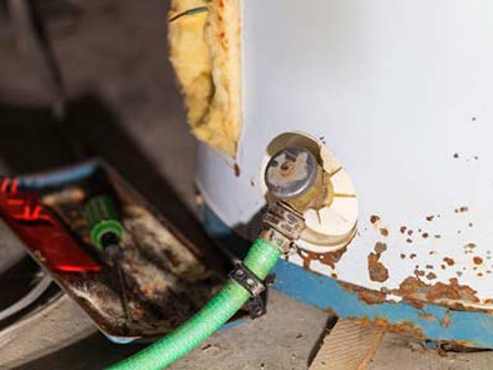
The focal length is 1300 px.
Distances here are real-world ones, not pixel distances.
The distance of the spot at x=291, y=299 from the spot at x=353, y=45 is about 259 mm.
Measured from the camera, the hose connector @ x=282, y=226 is 1036 mm away.
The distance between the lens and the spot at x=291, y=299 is 1140 mm.
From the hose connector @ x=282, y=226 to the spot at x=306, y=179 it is 43 mm.
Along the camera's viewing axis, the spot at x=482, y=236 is 1017 mm out.
